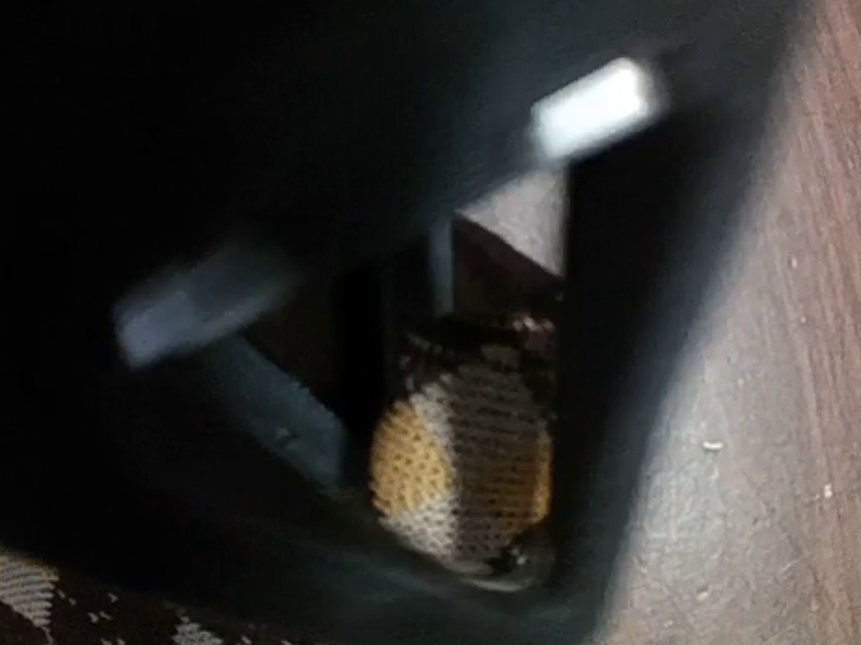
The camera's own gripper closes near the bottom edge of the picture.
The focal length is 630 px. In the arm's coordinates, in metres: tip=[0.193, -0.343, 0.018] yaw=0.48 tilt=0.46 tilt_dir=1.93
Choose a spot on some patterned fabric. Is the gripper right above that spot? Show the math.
Patterned fabric: at (435, 472)
Going straight down, the gripper lands at: (447, 593)
Gap right in the picture ≈ -0.004 m
Gap up in the picture ≈ 0.030 m
Picture right, in the arm's axes = (cos(yaw), sin(yaw)) = (cos(0.48), sin(0.48)) = (0.887, 0.462)
Picture up, in the arm's axes = (-sin(yaw), cos(yaw)) = (-0.462, 0.887)
Move = gap right × picture right + gap up × picture up = -0.004 × (0.887, 0.462) + 0.030 × (-0.462, 0.887) = (-0.017, 0.025) m
Goal = tip + move = (0.193, -0.343) + (-0.017, 0.025) = (0.176, -0.318) m
Length of the move = √((-0.017)² + 0.025²) = 0.030 m
Lined up (within 0.02 m)? 0.030 ≥ 0.02, so no
